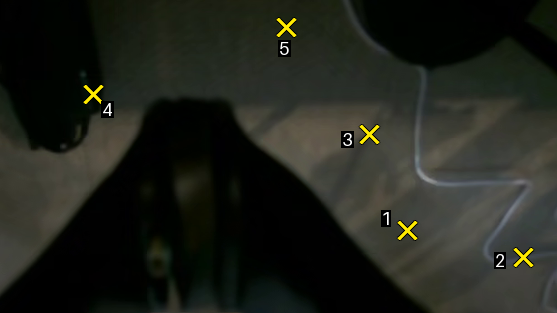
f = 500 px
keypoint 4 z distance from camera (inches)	20
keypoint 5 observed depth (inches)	21
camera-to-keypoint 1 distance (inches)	29
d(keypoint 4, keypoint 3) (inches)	13
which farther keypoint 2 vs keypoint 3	keypoint 2
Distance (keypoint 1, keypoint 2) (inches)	8
